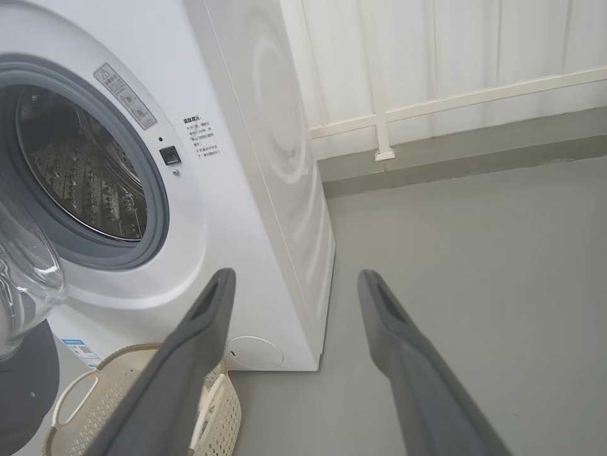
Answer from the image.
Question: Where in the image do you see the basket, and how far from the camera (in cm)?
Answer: column 109, row 391, 54 centimeters

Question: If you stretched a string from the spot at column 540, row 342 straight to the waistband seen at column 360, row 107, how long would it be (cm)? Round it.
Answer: I can't find the waistband in this picture.

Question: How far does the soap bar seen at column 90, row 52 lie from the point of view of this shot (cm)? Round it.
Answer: I'd need a view that shows the soap bar, and this one doesn't.

